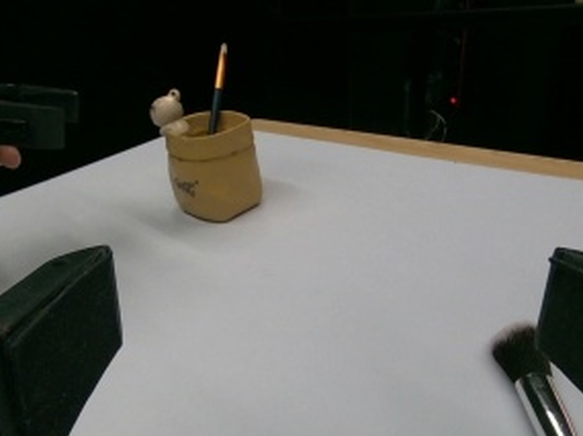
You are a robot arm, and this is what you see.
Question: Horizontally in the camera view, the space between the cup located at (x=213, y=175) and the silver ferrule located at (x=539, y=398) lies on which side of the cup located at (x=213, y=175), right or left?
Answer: right

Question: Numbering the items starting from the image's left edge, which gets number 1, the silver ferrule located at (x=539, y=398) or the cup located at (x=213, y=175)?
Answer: the cup

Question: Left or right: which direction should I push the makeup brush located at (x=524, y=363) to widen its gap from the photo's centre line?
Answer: right

